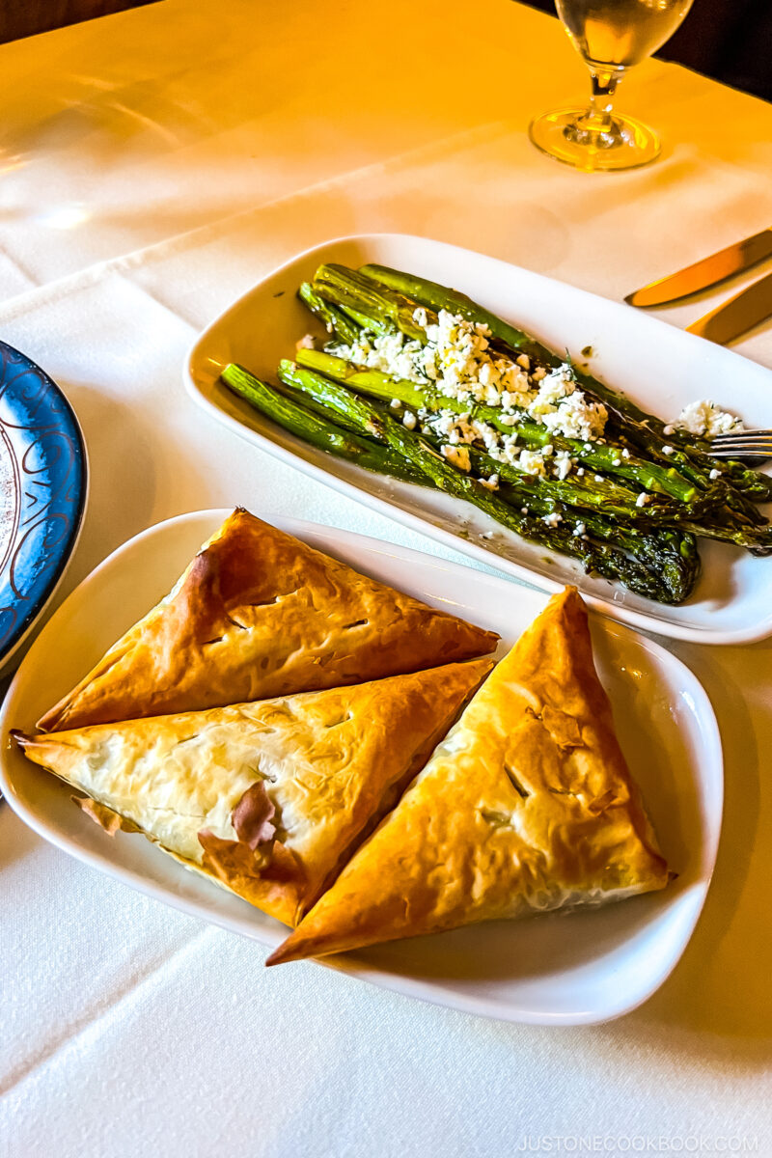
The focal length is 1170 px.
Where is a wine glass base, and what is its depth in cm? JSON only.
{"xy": [593, 144], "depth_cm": 53.2}
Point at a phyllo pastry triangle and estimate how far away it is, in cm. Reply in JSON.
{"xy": [264, 777], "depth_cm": 29.2}
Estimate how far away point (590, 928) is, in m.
0.286
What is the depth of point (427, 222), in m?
0.497
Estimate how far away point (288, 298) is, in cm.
43.6
